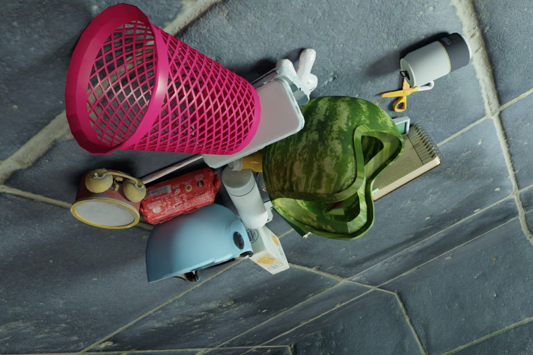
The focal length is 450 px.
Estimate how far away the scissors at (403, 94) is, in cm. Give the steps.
Edges: (394, 110), (432, 80)
Physical size across the line of sight: about 10.1 cm
Size in pixels = sqrt((432 - 394)^2 + (110 - 80)^2) = 48 px
Depth = focal length * physical size / size in pixels = 450 * 10.1 / 48 = 94.7 cm
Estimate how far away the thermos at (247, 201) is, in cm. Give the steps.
Edges: (227, 166), (258, 228)
Physical size across the line of sight: about 15.9 cm
Size in pixels = sqrt((258 - 227)^2 + (228 - 166)^2) = 69 px
Depth = focal length * physical size / size in pixels = 450 * 15.9 / 69 = 103.7 cm
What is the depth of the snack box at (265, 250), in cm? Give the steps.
Edges: (256, 229), (274, 274)
Physical size across the line of sight: about 13.5 cm
Size in pixels = sqrt((274 - 256)^2 + (274 - 229)^2) = 48 px
Depth = focal length * physical size / size in pixels = 450 * 13.5 / 48 = 126.6 cm
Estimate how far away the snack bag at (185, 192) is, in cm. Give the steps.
Edges: (140, 209), (221, 182)
Physical size across the line of sight: about 17.4 cm
Size in pixels = sqrt((221 - 140)^2 + (209 - 182)^2) = 85 px
Depth = focal length * physical size / size in pixels = 450 * 17.4 / 85 = 92.1 cm
